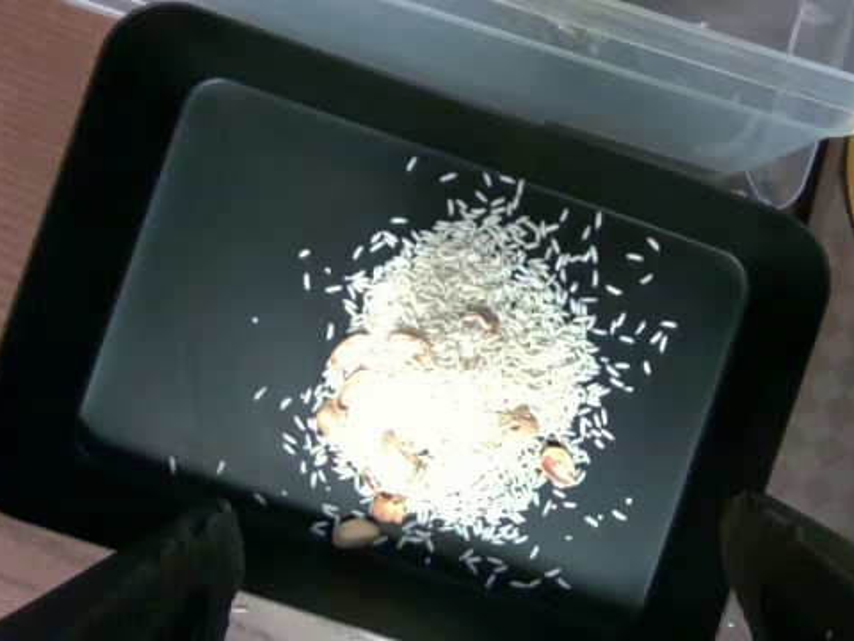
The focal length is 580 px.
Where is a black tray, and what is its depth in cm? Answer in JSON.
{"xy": [246, 143], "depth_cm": 23.6}
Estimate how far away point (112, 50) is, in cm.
19.6
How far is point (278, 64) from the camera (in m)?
0.21
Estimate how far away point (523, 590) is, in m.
0.24
